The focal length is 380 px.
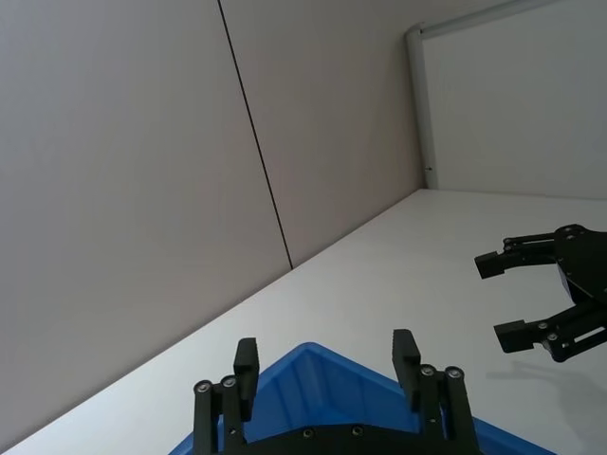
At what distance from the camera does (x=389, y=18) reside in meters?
0.757

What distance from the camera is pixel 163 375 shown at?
473 millimetres

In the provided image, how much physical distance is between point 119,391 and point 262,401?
0.249m

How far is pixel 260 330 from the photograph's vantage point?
0.521 m

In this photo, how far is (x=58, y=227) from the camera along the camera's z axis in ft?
1.390

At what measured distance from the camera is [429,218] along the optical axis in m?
0.732

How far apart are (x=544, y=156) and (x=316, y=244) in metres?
0.448

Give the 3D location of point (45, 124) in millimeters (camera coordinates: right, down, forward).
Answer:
(-284, -107, 406)

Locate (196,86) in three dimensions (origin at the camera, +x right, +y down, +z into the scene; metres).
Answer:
(-0.151, -0.188, 0.519)

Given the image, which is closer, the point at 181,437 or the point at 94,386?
the point at 181,437

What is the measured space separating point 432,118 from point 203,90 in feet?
1.679

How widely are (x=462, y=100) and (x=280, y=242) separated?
46.7 centimetres

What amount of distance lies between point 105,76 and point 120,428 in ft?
1.323

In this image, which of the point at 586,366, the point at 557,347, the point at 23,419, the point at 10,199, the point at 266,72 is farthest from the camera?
the point at 266,72

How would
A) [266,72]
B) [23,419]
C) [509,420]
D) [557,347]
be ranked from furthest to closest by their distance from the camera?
[266,72] > [23,419] > [509,420] > [557,347]

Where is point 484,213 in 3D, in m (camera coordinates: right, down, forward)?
(0.336, -0.015, 0.698)

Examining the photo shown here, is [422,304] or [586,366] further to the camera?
[422,304]

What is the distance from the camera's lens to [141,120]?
0.474 meters

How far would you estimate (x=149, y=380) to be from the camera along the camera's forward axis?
0.471 m

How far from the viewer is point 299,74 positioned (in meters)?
0.630

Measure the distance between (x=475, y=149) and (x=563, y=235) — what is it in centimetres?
54.8

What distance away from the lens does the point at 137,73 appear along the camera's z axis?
0.464m

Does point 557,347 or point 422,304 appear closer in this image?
point 557,347
